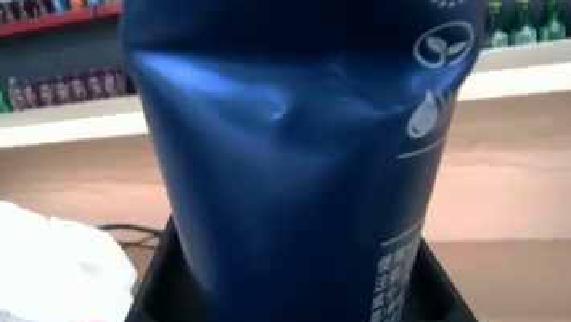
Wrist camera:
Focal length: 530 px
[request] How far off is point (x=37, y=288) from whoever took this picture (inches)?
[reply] Somewhere near 13.8 inches.
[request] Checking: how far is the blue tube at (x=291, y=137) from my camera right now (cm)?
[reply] Approximately 4.7 centimetres.
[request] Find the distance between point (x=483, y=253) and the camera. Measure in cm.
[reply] Estimated at 47.0 centimetres.
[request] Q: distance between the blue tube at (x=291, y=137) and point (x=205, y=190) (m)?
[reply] Straight line: 0.011 metres.
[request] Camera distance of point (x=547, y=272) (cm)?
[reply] Estimated at 42.8 centimetres.
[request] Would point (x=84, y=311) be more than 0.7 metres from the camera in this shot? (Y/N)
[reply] N
